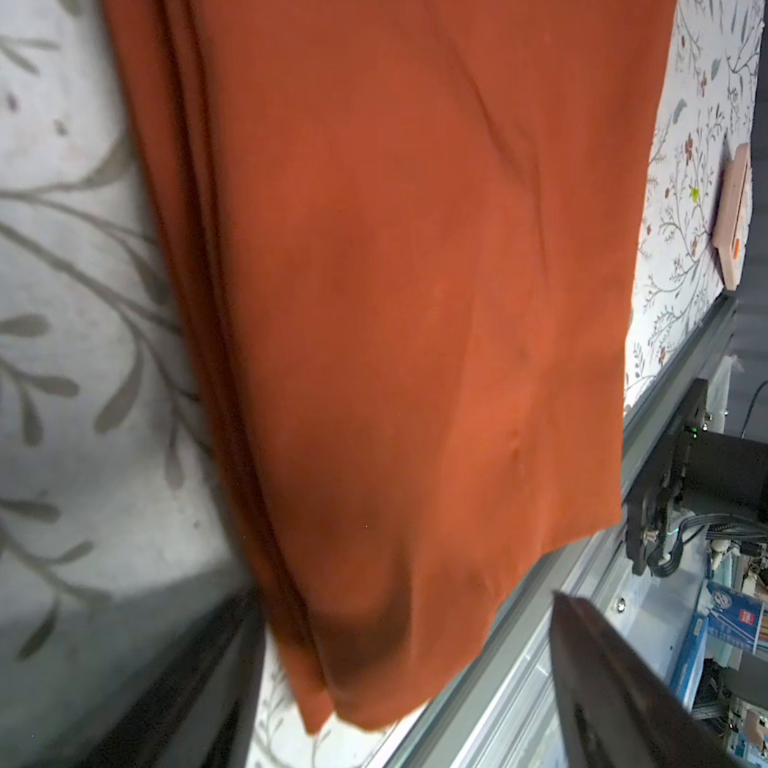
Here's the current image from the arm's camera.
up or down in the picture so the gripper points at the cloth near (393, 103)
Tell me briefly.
Up, toward the cloth near (393, 103).
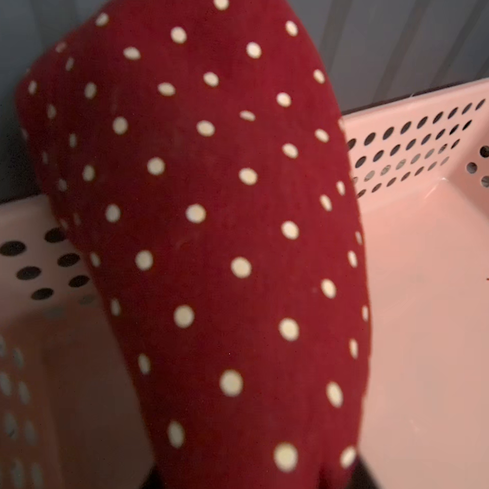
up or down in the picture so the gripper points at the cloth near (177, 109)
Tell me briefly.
Up, toward the cloth near (177, 109).
